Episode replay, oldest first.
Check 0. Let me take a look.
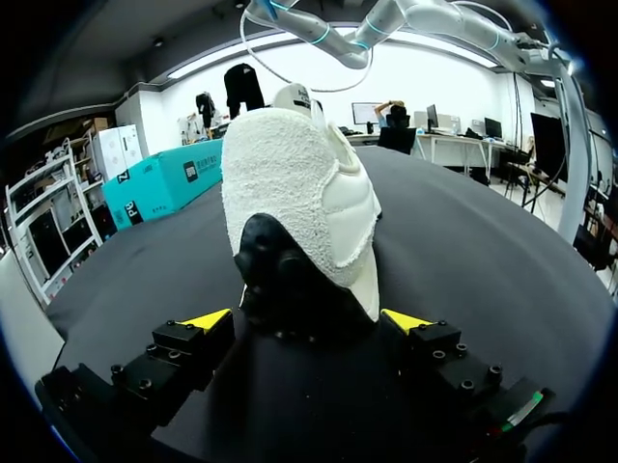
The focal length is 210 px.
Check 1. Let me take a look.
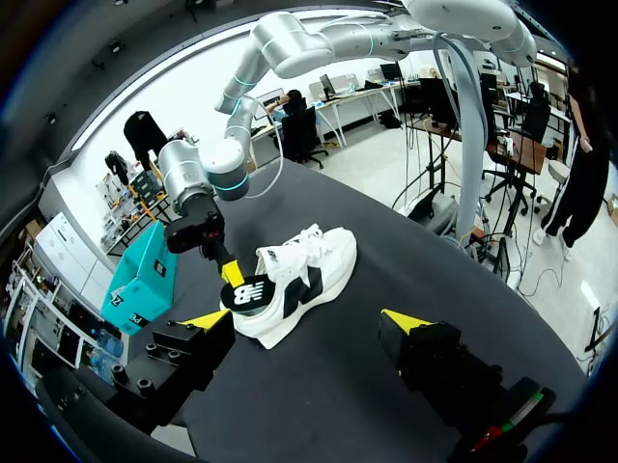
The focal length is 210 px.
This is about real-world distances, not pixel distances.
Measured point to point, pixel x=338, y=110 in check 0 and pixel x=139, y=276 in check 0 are 3.261 metres apart.
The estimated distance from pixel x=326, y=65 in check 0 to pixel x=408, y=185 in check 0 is 3.241 metres.
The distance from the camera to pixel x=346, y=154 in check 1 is 2.720 metres.
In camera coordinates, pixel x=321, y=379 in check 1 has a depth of 0.265 metres.
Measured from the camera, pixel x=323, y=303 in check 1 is 0.369 metres away.
